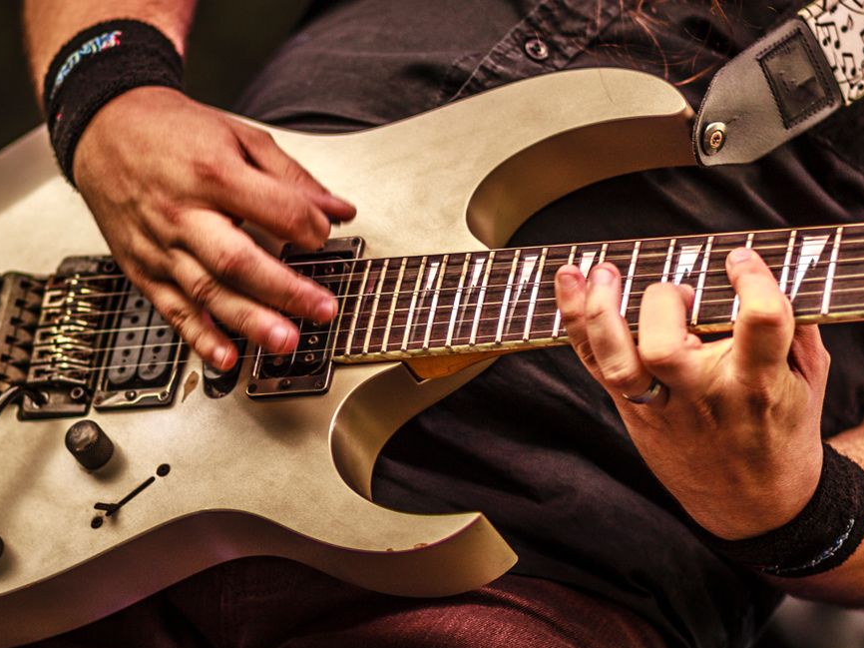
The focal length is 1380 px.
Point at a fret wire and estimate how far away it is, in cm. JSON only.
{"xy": [357, 310], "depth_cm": 70.9}
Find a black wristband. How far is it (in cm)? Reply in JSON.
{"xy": [811, 525], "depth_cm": 65.8}
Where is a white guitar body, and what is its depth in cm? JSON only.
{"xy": [193, 435], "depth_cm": 72.5}
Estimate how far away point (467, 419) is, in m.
0.756
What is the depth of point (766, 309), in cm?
57.4
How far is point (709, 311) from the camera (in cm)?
61.3
